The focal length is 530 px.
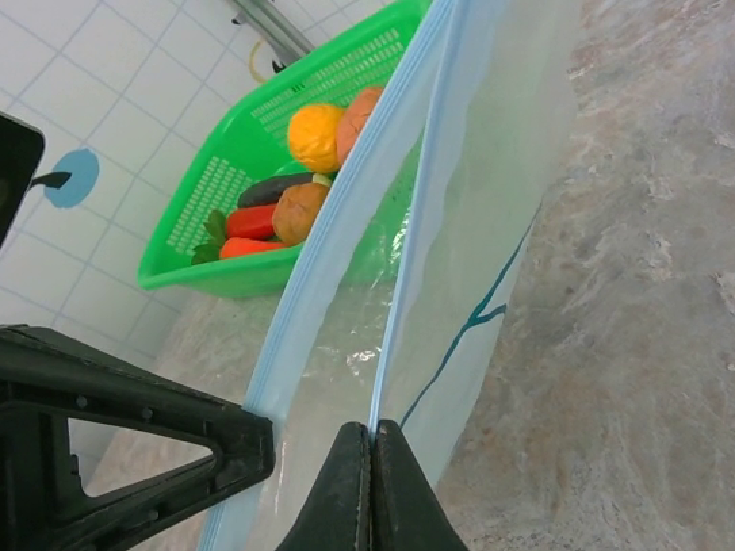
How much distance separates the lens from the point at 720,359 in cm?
23.8

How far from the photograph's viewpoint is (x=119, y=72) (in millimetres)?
697

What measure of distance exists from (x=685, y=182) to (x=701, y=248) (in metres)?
0.05

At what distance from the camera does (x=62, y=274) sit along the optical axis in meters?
0.66

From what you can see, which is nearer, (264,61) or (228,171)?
(228,171)

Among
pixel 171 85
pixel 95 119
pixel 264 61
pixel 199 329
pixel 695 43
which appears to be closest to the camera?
pixel 695 43

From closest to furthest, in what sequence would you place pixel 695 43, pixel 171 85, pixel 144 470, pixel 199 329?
pixel 695 43 < pixel 144 470 < pixel 199 329 < pixel 171 85

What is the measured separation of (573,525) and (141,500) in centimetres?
19.8

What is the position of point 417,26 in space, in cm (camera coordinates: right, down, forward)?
(4.2, -21.1, 44.1)

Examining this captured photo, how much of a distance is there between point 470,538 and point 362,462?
234 millimetres

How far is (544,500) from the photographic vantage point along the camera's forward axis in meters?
0.26

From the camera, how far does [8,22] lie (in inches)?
24.15

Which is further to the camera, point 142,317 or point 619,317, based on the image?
point 142,317

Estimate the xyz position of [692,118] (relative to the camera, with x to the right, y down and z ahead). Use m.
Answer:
(0.191, -0.093, 0.309)

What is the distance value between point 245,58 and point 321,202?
47.2cm

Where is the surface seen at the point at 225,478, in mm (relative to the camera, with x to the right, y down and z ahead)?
(-37, 52, 138)

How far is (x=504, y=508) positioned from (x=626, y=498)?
61mm

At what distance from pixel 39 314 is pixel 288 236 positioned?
15.07 inches

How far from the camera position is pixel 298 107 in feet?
1.96

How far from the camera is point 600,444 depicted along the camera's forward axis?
25.6 cm

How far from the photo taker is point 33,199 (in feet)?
2.08

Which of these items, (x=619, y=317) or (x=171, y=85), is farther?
(x=171, y=85)

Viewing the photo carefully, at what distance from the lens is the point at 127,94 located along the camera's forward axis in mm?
704
